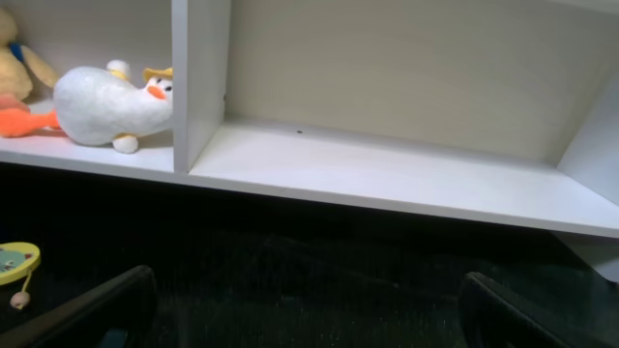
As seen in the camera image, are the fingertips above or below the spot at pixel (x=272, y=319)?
The fingertips appear above the spot at pixel (x=272, y=319) in the camera image.
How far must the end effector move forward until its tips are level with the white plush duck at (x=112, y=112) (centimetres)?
Still 20.9 centimeters.
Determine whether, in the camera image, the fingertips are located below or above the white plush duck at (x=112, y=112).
The fingertips appear below the white plush duck at (x=112, y=112) in the camera image.
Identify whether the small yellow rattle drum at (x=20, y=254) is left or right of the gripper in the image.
It's left for the small yellow rattle drum at (x=20, y=254).
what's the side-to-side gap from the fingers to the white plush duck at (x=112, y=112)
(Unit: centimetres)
18.6 centimeters to the left.
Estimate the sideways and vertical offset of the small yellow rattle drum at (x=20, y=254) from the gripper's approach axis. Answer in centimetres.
The sideways and vertical offset from the gripper's axis to the small yellow rattle drum at (x=20, y=254) is 25.3 centimeters to the left and 11.6 centimeters down.
